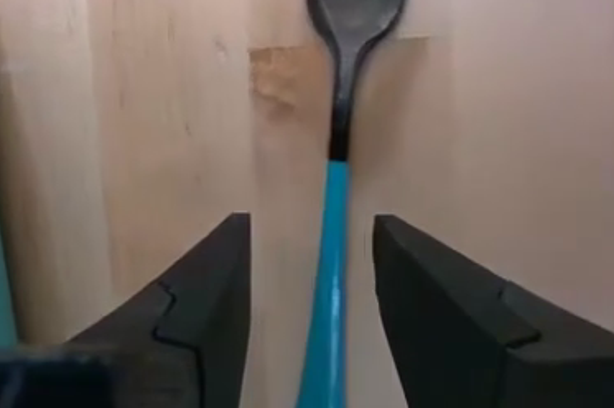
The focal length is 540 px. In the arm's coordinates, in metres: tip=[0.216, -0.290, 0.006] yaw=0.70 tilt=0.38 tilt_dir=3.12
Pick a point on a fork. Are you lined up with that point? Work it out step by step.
Fork: pixel (346, 139)
Spot straight below the gripper: (323, 224)
Error right in the image ≈ 0.005 m
Error up in the image ≈ 0.019 m
Image right, in the arm's axes = (cos(yaw), sin(yaw)) = (cos(0.70), sin(0.70)) = (0.765, 0.644)
Image up, in the arm's axes = (-sin(yaw), cos(yaw)) = (-0.644, 0.765)
Move = error right · image right + error up · image up = 0.005 · (0.765, 0.644) + 0.019 · (-0.644, 0.765) = (-0.008, 0.018) m
New position = tip + move = (0.216, -0.290) + (-0.008, 0.018) = (0.208, -0.272) m
Distance to move = √((-0.008)² + 0.018²) = 0.01970 m
Lined up (within 0.02 m)? 0.01970 < 0.02, so yes
